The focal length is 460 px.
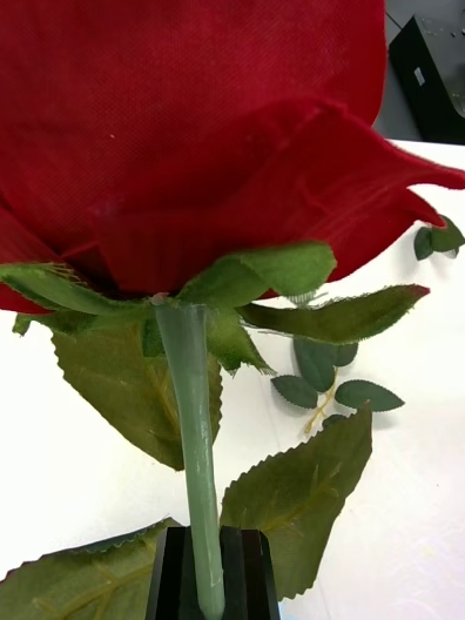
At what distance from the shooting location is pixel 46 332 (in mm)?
346

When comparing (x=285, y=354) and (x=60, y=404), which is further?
(x=285, y=354)

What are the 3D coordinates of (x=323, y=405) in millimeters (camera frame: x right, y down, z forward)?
(83, 88, 423)

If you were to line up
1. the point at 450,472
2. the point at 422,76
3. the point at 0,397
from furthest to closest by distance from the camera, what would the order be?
the point at 422,76
the point at 450,472
the point at 0,397

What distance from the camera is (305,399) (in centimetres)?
41.4

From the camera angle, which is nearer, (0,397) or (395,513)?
(0,397)

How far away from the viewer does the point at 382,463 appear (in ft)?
1.418

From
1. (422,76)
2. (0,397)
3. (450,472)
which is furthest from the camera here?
(422,76)

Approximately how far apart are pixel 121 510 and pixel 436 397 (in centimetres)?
34.3

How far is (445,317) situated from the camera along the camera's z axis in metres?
0.546

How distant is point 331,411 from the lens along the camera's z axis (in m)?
0.426

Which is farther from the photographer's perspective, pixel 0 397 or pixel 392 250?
pixel 392 250

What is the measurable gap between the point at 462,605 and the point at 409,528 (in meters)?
0.079

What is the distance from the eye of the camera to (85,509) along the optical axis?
1.029ft

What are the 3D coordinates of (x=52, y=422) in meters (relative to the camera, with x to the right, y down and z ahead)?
(-0.130, 0.081, 0.325)

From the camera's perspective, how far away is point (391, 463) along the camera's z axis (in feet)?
1.433

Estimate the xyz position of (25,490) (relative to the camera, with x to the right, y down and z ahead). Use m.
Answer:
(-0.139, 0.121, 0.302)

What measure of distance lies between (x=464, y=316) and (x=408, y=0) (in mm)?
2715

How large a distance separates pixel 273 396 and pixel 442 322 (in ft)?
0.830

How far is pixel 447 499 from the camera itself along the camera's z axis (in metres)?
0.449

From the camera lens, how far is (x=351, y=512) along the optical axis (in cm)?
40.0

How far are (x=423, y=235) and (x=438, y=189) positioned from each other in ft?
0.372

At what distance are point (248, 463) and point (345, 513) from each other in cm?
10.1
